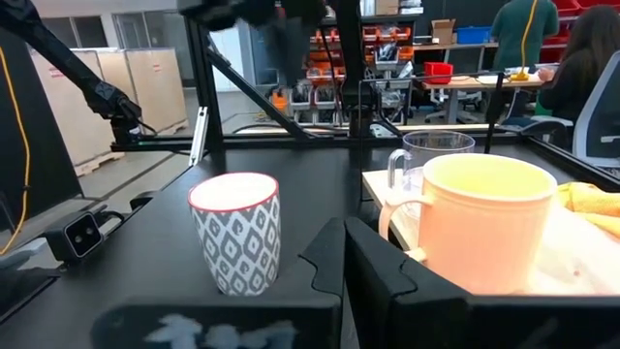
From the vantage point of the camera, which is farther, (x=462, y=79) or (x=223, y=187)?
(x=462, y=79)

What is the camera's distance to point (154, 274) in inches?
13.84

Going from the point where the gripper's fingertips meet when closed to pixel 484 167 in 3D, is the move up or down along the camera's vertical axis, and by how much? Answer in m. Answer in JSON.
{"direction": "up", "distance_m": 0.027}

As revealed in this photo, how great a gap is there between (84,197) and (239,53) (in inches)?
106.68

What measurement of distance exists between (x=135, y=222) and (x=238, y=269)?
0.269m

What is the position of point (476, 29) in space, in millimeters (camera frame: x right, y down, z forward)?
(1891, -1705, 3567)

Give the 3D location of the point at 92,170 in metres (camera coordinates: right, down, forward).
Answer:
(-2.335, -0.081, 3.298)

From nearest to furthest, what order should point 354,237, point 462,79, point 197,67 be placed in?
point 354,237
point 197,67
point 462,79

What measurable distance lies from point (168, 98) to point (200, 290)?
4.355 m

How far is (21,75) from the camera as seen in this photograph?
2341 mm

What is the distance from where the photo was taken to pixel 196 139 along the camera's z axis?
28.19 inches

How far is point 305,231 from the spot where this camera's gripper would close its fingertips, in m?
0.316

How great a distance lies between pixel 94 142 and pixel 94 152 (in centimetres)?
10.2

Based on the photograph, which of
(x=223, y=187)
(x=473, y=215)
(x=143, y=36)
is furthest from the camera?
(x=143, y=36)

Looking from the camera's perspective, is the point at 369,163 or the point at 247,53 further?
the point at 247,53

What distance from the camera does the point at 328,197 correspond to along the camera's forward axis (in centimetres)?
50.8

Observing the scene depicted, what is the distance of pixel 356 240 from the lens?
0.084 m

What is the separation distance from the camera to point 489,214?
19.7cm

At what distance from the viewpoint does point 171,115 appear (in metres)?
4.189

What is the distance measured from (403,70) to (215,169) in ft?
6.922

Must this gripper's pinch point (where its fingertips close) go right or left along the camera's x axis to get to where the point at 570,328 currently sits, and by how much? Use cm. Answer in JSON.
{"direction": "right", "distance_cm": 1.9}

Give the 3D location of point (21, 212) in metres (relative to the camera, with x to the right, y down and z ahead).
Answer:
(-2.204, 0.266, 2.350)

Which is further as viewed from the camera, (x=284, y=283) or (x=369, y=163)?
(x=369, y=163)

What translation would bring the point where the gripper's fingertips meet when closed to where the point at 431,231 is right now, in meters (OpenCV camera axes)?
(0.079, 0.021, 0.124)

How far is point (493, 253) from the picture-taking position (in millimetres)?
210

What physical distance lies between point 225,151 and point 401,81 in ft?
6.432

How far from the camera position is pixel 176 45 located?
13.964 ft
